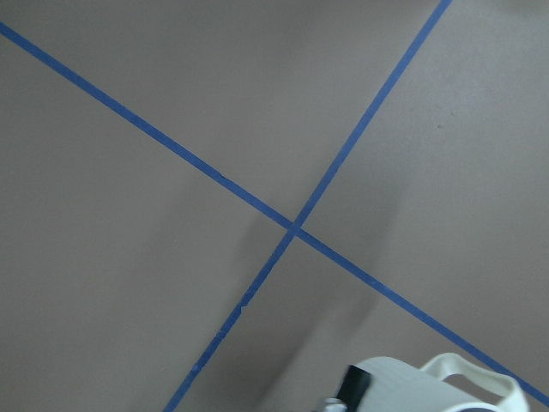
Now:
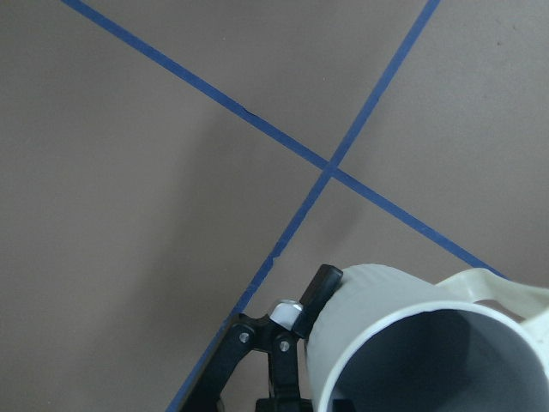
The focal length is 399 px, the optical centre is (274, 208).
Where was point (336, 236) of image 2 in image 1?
[298, 288]
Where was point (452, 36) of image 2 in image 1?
[400, 119]
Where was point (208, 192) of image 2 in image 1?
[184, 247]
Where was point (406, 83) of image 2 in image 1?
[361, 157]
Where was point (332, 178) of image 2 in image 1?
[296, 237]
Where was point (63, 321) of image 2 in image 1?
[41, 365]
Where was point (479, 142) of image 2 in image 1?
[421, 209]
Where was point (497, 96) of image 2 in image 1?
[437, 171]
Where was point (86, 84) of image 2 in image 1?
[74, 146]
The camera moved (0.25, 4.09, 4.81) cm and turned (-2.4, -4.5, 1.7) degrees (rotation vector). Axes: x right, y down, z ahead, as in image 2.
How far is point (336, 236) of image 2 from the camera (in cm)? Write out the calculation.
Same point in image 1: (298, 288)
Lens distortion: small
Corrected for the turn = (298, 288) rotated by (2.4, 4.5, -1.7) degrees = (331, 270)
Parallax in y = 270 − 236 = 34 px
Pixels from centre = 270 − 208 = 62 px
Depth = (focal length × move down − pixels from centre × move ahead) ÷ parallax = (399 × 4.09 − 62 × 4.81) ÷ 34 = (1631.91 − 298.22) ÷ 34 = 1333.69 ÷ 34 = 39.2 cm
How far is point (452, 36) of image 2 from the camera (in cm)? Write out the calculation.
Same point in image 1: (400, 119)
Lens distortion: small
Corrected for the turn = (400, 119) rotated by (2.4, 4.5, -1.7) degrees = (434, 94)
Parallax in y = 94 − 36 = 58 px
Pixels from centre = 94 − 208 = -114 px
Depth = (focal length × move down − pixels from centre × move ahead) ÷ parallax = (399 × 4.09 − (-114) × 4.81) ÷ 58 = (1631.91 − (-548.34)) ÷ 58 = 2180.25 ÷ 58 = 37.6 cm
